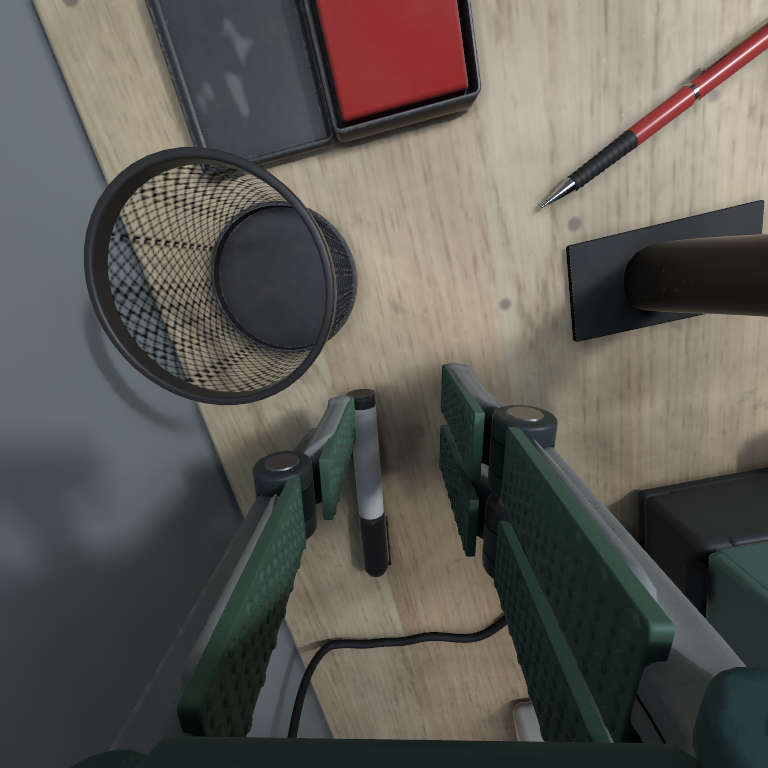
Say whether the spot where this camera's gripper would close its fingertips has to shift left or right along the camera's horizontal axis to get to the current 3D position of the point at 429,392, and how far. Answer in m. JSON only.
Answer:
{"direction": "right", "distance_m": 0.022}

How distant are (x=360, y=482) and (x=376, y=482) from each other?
0.010 meters

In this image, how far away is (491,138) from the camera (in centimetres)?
19.0

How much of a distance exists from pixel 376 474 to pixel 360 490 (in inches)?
0.61

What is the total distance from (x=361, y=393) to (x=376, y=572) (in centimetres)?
12.9

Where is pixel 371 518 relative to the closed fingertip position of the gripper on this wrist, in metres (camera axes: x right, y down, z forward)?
(-0.015, 0.064, 0.067)

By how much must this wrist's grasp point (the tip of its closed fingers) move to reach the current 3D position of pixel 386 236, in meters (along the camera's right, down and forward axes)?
(-0.005, -0.109, 0.031)

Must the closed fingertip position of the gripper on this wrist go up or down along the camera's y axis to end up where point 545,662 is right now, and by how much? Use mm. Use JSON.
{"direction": "down", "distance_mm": 39}

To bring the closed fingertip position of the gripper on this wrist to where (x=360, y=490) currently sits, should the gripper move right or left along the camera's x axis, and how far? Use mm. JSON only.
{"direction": "left", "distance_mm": 22}

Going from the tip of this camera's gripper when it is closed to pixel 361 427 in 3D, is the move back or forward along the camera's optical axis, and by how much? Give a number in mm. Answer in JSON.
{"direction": "forward", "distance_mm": 48}

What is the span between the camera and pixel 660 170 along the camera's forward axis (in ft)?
0.635

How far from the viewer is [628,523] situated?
26.0cm

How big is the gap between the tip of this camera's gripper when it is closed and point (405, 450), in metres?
0.074

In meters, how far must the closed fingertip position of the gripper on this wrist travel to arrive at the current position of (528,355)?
0.106

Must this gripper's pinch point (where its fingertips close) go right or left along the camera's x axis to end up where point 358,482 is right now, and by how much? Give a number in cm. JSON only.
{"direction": "left", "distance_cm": 2.3}

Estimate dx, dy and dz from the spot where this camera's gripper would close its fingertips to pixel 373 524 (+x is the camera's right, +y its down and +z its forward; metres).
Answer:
(-0.014, 0.068, 0.068)

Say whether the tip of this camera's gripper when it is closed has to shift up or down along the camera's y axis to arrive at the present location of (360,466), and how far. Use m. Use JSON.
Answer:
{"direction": "down", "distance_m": 0.027}

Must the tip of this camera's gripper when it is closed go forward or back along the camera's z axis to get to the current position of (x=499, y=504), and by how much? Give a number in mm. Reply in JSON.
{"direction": "back", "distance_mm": 46}

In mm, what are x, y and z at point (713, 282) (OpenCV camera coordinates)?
(142, -44, 157)

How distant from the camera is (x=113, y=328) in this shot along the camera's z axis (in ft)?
0.408
